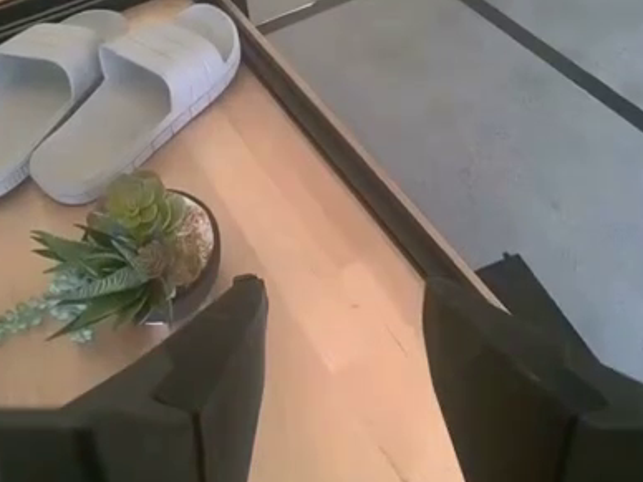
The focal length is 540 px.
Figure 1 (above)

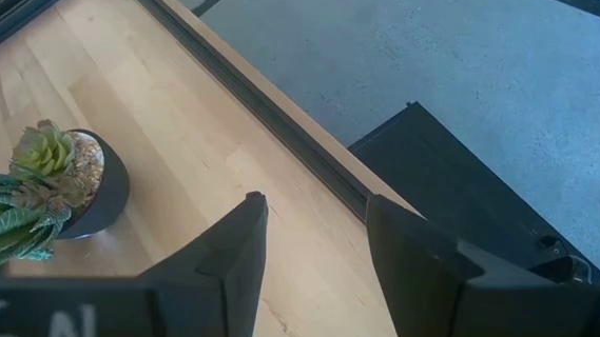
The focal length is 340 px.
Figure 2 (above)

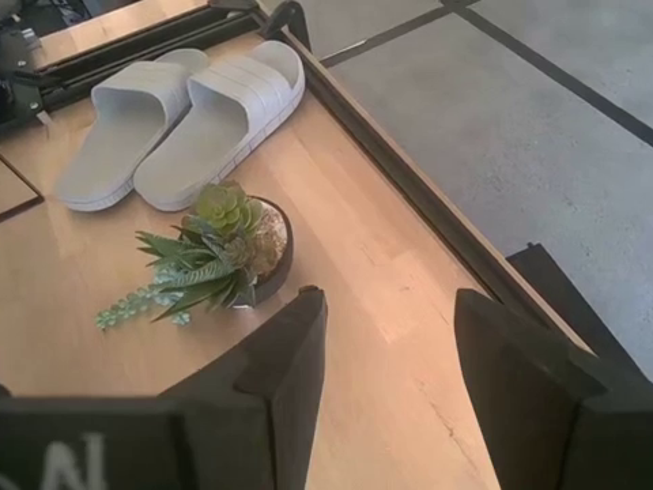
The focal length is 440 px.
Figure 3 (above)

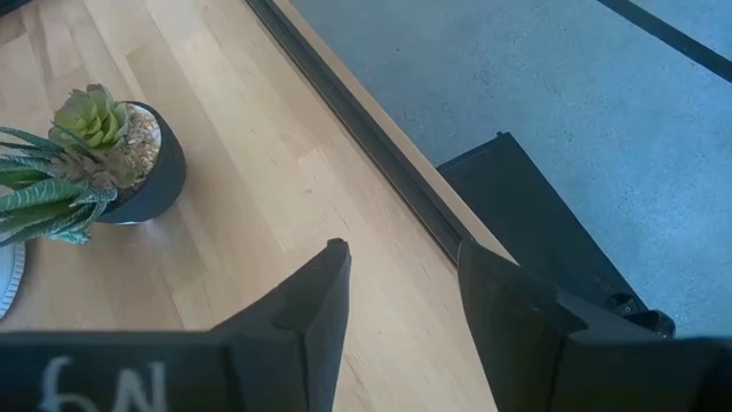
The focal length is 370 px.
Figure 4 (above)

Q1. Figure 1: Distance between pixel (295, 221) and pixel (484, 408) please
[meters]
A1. approximately 0.383 m

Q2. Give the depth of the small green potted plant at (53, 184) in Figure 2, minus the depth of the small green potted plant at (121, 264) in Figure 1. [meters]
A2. -0.070 m

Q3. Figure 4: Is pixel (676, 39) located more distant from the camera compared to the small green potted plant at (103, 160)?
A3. yes

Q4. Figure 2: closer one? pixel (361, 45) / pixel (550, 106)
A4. pixel (550, 106)

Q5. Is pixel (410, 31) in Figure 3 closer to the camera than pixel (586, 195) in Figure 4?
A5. no

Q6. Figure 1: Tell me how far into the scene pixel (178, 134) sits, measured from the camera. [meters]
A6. approximately 0.517 m

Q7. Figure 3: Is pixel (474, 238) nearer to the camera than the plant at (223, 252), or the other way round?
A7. the plant at (223, 252)

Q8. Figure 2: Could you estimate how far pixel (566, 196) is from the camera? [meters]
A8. approximately 1.068 m

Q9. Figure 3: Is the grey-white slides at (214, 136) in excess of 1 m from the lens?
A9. no

